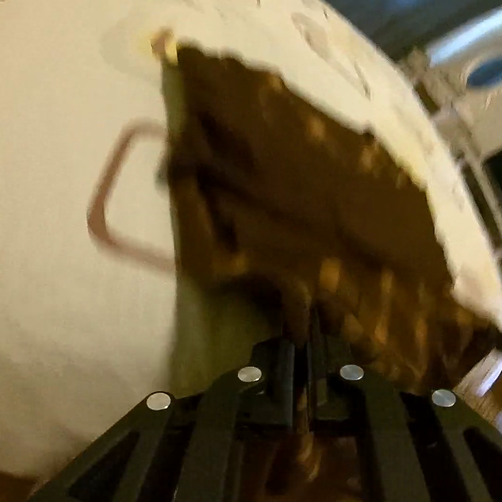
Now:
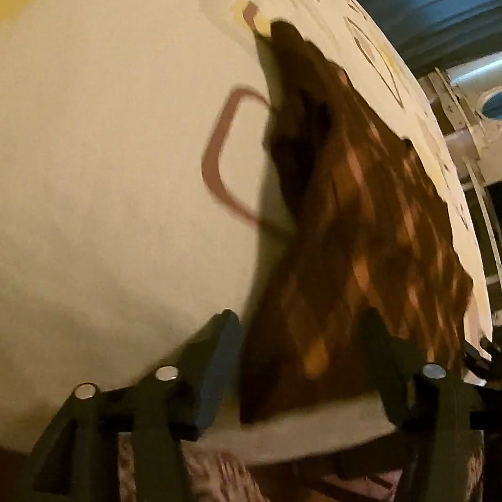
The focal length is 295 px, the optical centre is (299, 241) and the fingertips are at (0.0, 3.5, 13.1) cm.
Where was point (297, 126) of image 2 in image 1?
[192, 153]
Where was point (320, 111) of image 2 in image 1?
[215, 127]
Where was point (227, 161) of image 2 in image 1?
[115, 206]
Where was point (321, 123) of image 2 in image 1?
[221, 143]
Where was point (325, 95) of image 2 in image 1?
[227, 112]
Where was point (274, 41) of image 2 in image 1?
[180, 65]
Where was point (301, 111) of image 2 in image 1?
[200, 135]
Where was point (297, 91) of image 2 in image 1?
[195, 115]
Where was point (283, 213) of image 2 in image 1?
[184, 244]
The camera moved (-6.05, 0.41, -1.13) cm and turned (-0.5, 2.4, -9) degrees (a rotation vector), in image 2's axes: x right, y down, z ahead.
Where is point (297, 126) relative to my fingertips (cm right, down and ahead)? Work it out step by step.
Same point in image 1: (192, 153)
Lens distortion: noticeable, but triangulation still works here
With the camera's turn undone = (192, 153) rotated by (0.5, -2.4, 9) degrees = (193, 132)
Shift in x = 193 - 297 = -104 px
Pixels from centre = 193 - 299 = -106 px
Depth = (focal length * move right - pixels from centre * move ahead) / shift = (295 * (-6.05) - (-106) * (-1.13)) / (-104) = (-1784.75 - 119.78) / (-104) = -1904.53 / (-104) = 18.3 cm
Right of the camera: about -0.1 cm
Down from the camera: about -7.5 cm
From the fingertips = (right, down, depth) - fingertips = (-0.1, -7.5, 18.3) - (0.0, 3.5, 13.1) = (-0.1, -11.0, 5.2) cm
Is that point where the fingertips would close? no
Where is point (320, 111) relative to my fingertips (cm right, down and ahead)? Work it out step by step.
Same point in image 1: (215, 127)
Lens distortion: noticeable, but triangulation still works here
With the camera's turn undone = (215, 127) rotated by (0.5, -2.4, 9) degrees = (221, 110)
Shift in x = 221 - 320 = -99 px
Pixels from centre = 221 - 299 = -78 px
Depth = (focal length * move right - pixels from centre * move ahead) / shift = (295 * (-6.05) - (-78) * (-1.13)) / (-99) = (-1784.75 - 88.14) / (-99) = -1872.89 / (-99) = 18.9 cm
Right of the camera: about 1.5 cm
Down from the camera: about -9.0 cm
From the fingertips = (right, down, depth) - fingertips = (1.5, -9.0, 18.9) - (0.0, 3.5, 13.1) = (1.5, -12.5, 5.8) cm
Is that point where the fingertips would close? no
